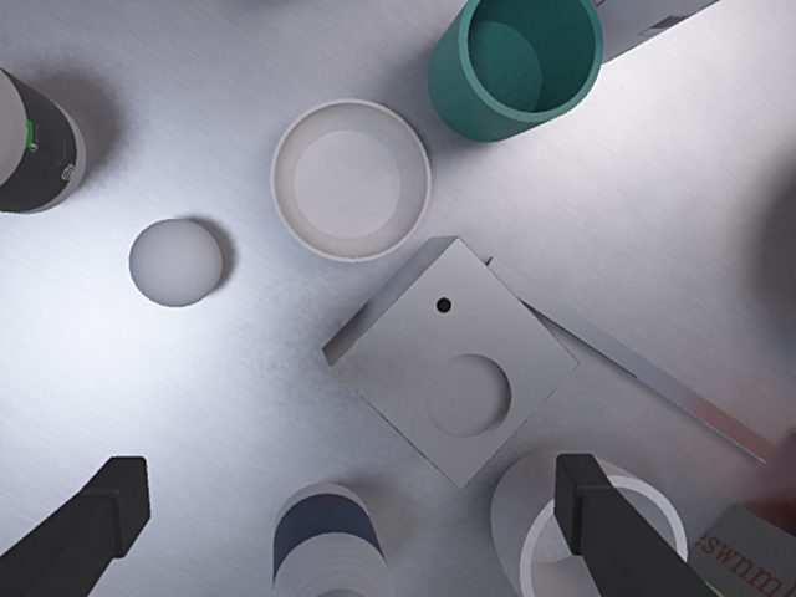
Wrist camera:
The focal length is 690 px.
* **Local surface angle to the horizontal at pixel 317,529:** 90°
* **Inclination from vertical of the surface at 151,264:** 67°
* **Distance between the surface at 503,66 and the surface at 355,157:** 8.7 cm
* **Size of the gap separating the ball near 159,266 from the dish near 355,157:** 3.0 cm
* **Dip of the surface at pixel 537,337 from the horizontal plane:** 0°
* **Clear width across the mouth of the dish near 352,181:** 7.1 cm
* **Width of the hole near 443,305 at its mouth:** 0.7 cm
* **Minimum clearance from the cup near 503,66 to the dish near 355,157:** 2.0 cm
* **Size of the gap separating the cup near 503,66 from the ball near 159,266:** 12.4 cm
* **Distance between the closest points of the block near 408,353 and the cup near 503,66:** 5.2 cm
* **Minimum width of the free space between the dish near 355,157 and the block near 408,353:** 1.0 cm
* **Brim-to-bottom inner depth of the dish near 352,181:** 1.8 cm
